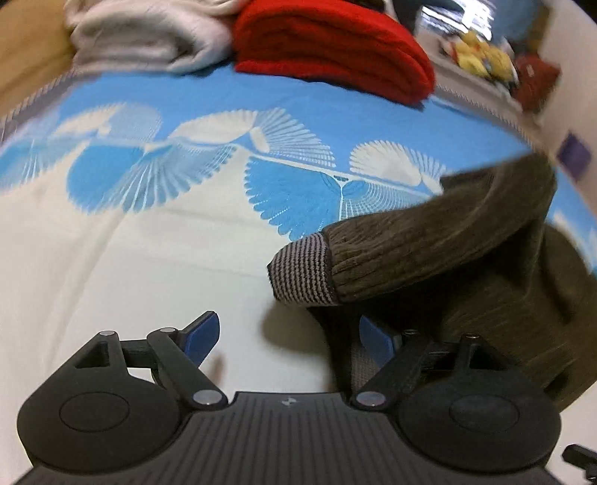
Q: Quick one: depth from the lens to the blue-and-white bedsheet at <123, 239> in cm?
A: 26.0
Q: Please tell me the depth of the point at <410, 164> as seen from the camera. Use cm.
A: 45.6
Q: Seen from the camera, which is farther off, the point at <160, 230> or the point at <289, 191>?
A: point at <289, 191>
